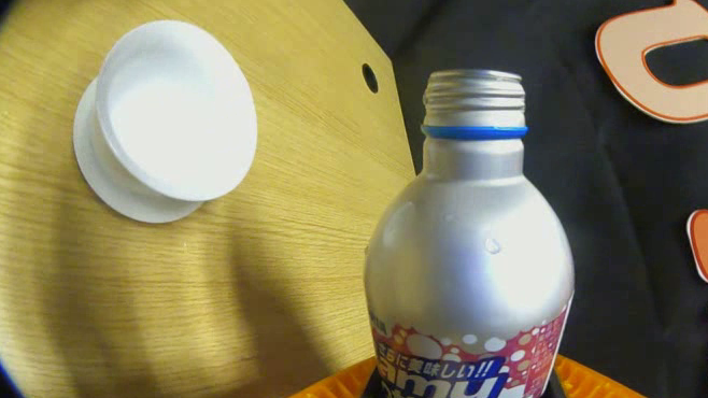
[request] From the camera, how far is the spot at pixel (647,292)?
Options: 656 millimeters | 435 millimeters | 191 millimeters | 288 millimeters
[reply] 288 millimeters
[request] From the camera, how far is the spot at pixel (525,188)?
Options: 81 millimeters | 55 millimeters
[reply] 81 millimeters
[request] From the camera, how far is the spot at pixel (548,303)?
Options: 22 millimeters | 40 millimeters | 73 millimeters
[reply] 73 millimeters
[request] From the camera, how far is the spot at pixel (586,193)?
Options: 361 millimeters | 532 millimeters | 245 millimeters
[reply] 361 millimeters
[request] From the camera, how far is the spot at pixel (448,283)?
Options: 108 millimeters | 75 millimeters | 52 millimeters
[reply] 75 millimeters
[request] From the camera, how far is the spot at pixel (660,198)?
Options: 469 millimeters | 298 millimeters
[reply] 298 millimeters
